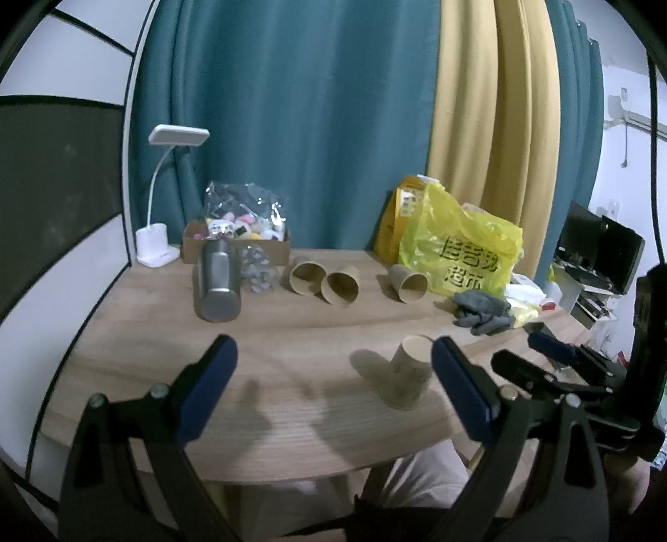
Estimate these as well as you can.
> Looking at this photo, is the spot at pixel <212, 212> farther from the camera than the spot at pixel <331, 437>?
yes
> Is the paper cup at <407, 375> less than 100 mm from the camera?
no
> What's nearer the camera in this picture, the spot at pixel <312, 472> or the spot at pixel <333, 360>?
the spot at pixel <312, 472>
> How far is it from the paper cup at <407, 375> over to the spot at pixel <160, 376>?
323 mm
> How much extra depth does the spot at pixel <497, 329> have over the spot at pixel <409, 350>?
158 mm
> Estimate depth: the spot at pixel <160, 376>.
267 mm
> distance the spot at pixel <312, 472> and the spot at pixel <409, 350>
181 mm
